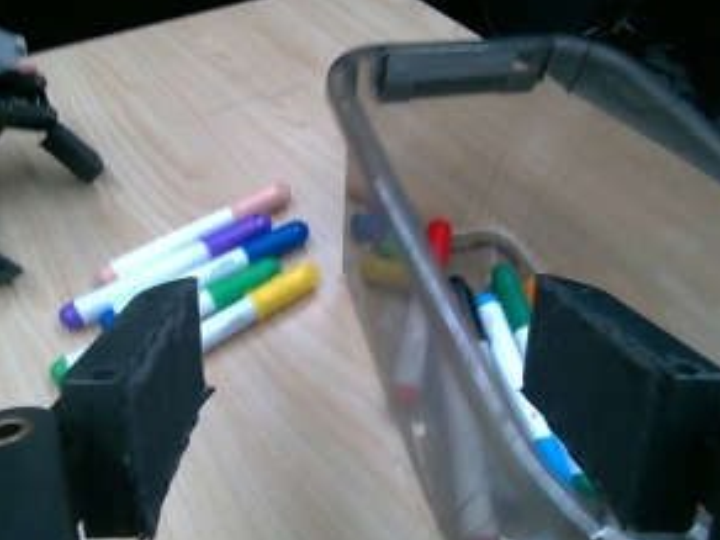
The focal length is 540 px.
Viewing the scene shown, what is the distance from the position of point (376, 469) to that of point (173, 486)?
96mm

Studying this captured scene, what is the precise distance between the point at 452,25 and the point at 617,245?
1.162 ft

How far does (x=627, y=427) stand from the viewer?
0.251ft

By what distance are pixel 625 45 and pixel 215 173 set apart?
1.812 metres

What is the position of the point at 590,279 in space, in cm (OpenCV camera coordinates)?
(13.7, 0.6, 33.1)

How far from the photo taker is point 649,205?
0.926 feet

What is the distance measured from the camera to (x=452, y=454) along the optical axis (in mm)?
211

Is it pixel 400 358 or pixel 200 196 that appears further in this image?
pixel 200 196

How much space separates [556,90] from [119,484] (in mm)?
305

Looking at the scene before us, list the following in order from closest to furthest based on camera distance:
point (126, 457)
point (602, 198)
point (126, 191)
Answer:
point (126, 457) → point (602, 198) → point (126, 191)

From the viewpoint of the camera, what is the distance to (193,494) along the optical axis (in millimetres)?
241

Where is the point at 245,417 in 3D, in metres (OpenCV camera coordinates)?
(-0.058, 0.075, 0.268)

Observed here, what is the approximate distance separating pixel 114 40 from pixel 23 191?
0.203 meters

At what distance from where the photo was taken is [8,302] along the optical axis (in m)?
0.289

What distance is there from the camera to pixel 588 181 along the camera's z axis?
1.038 feet

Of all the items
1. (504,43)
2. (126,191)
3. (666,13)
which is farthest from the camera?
(666,13)

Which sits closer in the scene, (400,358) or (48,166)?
(400,358)

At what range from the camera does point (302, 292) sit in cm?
31.1

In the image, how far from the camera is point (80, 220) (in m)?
0.335

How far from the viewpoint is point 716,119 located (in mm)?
1659

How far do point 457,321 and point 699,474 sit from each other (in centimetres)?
9.2

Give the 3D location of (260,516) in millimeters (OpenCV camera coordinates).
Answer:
(-46, 112, 240)

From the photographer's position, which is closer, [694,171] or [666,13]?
[694,171]
